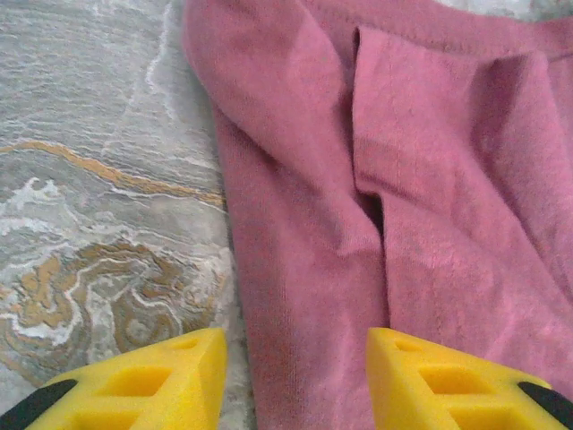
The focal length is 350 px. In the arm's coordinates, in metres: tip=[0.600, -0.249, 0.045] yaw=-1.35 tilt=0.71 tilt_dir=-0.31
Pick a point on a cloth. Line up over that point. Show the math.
Cloth: at (403, 180)
Spot straight below the gripper: (280, 340)
Gap right in the picture ≈ 0.044 m
Gap up in the picture ≈ 0.052 m
Picture right, in the arm's axes = (cos(yaw), sin(yaw)) = (cos(-1.35), sin(-1.35)) = (0.219, -0.976)
Picture up, in the arm's axes = (-sin(yaw), cos(yaw)) = (0.976, 0.219)
Move = gap right × picture right + gap up × picture up = 0.044 × (0.219, -0.976) + 0.052 × (0.976, 0.219) = (0.060, -0.032) m
New position = tip + move = (0.600, -0.249) + (0.060, -0.032) = (0.660, -0.281) m
Length of the move = √(0.060² + (-0.032)²) = 0.068 m
Lined up before the move (within 0.02 m)? 0.068 ≥ 0.02, so no
